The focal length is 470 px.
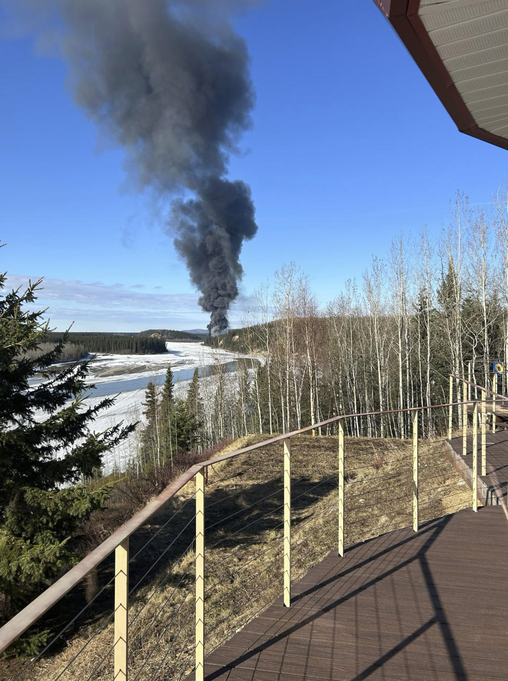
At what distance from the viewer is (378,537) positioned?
13.3 ft

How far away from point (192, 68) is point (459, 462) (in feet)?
198

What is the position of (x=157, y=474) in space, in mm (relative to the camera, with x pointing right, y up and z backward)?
(-2936, -4109, -14344)

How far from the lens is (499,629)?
2.56 m

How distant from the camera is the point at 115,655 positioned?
1.31 m

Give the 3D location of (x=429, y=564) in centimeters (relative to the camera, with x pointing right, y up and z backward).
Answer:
(127, -162, -339)

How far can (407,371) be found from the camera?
22.3 meters

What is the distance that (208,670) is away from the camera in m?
2.19

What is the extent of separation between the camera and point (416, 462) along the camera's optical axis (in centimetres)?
407

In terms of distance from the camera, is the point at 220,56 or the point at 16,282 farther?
the point at 220,56

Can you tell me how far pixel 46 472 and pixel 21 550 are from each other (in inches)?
66.9

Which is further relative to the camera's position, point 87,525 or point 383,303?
point 383,303

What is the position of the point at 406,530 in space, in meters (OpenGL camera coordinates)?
(1.37, -1.71, -4.20)

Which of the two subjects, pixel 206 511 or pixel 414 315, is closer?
pixel 206 511

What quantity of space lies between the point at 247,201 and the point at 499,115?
5188cm

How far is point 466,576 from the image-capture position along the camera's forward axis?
3.21 m

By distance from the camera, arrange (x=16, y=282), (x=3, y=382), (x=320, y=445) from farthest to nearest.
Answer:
(x=320, y=445), (x=16, y=282), (x=3, y=382)

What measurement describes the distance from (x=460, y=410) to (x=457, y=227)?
38.9 feet

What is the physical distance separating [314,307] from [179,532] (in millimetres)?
16920

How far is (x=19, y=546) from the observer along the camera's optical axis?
6934 millimetres

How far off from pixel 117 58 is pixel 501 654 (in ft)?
225

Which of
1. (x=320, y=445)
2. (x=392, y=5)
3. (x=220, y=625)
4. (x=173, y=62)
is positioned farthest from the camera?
(x=173, y=62)

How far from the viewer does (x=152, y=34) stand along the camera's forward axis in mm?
56875
